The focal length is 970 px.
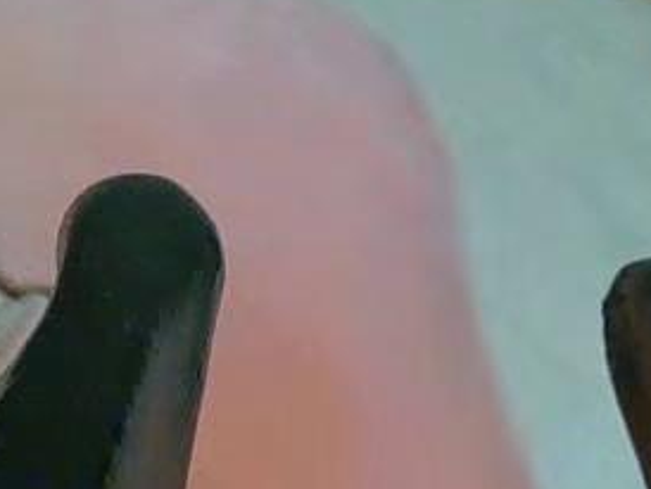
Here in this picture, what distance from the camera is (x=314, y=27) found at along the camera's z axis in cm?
34.1

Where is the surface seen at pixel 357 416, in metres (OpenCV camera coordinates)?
(0.007, 0.036, 0.205)

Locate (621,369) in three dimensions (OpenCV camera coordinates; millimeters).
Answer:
(32, 13, 104)

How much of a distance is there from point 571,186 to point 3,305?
0.529 metres

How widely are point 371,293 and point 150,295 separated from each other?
154 mm

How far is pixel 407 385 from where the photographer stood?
0.221m

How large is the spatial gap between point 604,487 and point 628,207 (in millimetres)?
290

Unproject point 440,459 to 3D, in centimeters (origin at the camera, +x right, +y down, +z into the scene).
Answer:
(2.5, 4.7, 21.3)

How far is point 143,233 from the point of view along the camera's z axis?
9.7 cm

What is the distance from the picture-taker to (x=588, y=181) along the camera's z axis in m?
0.675

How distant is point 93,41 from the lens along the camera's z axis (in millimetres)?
264

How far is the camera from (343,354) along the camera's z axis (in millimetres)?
215

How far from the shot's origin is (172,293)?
86 millimetres

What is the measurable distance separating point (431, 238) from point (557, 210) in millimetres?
373

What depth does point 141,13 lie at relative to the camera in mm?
288

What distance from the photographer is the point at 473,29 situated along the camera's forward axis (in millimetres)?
844

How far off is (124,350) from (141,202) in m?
0.032
